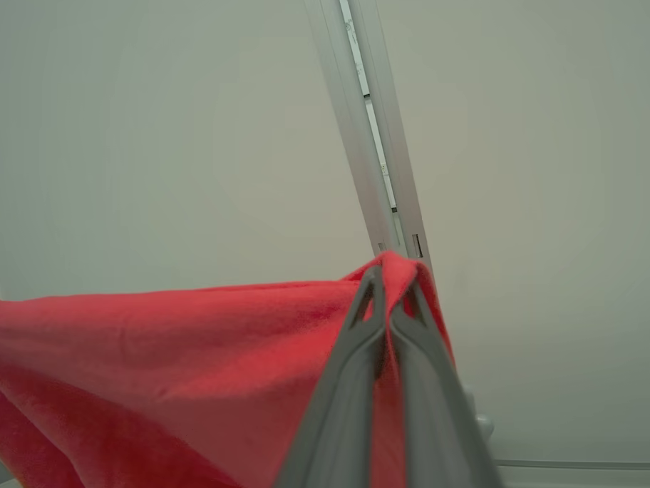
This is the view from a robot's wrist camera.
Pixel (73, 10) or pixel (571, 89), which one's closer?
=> pixel (571, 89)
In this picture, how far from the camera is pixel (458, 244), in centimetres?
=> around 44.0 cm
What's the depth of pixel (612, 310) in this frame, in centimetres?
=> around 38.9 cm
